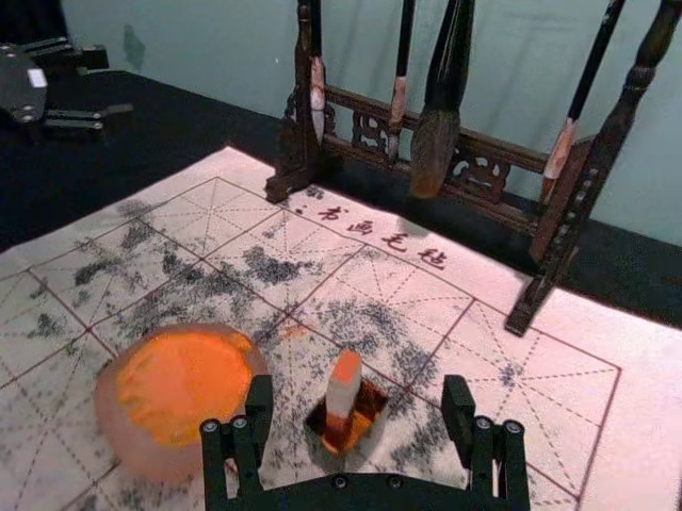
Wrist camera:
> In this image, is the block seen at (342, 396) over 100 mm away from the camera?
yes
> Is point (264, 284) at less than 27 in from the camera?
yes
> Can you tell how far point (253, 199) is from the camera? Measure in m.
It's 0.419 m away.
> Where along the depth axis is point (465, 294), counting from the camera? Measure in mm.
Point (465, 294) sits about 315 mm away.
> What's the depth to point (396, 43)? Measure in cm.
Roughly 42.6 cm from the viewpoint.
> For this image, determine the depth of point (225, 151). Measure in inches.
It's 19.5 in away.
